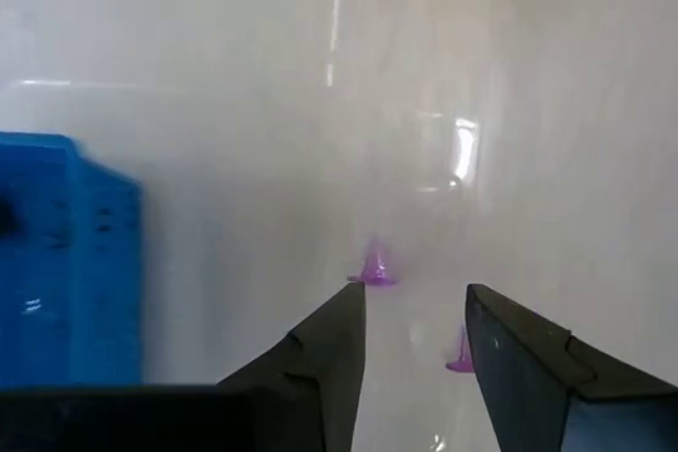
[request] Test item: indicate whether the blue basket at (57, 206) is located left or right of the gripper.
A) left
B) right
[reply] A
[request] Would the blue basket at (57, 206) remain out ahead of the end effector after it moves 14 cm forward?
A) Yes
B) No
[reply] B
